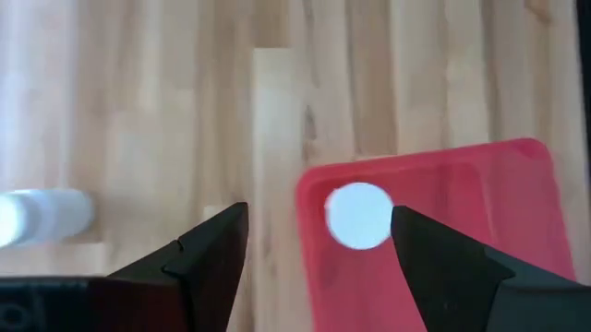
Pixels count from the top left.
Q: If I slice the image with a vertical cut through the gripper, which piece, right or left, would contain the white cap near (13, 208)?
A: left
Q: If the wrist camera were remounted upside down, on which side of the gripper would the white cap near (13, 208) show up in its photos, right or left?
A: right
